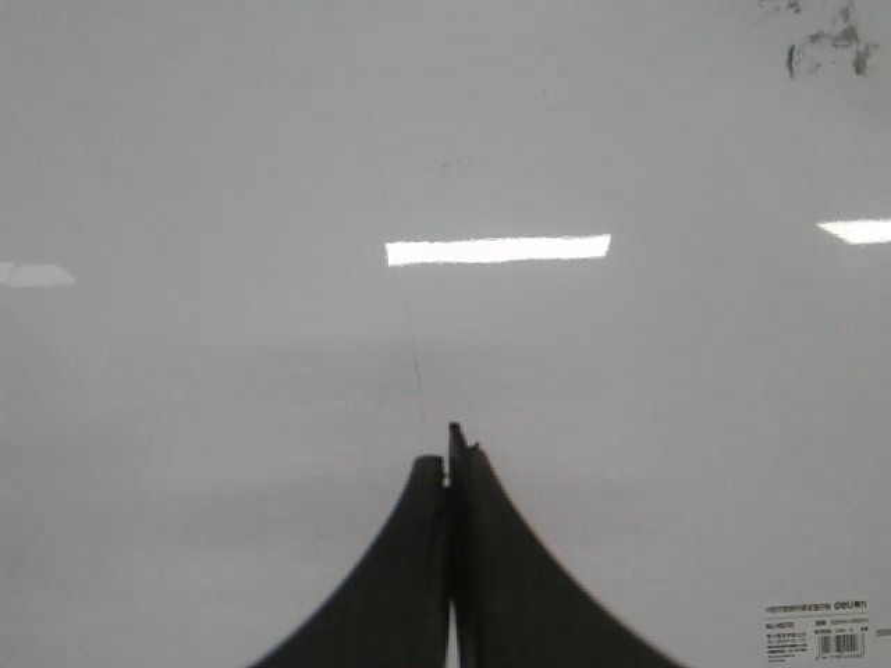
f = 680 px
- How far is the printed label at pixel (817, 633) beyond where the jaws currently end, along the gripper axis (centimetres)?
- Approximately 13.2 centimetres
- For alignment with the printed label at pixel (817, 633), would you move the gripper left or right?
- Right
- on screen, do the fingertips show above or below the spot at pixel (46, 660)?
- Above
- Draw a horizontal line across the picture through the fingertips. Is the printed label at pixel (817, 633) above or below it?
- Below
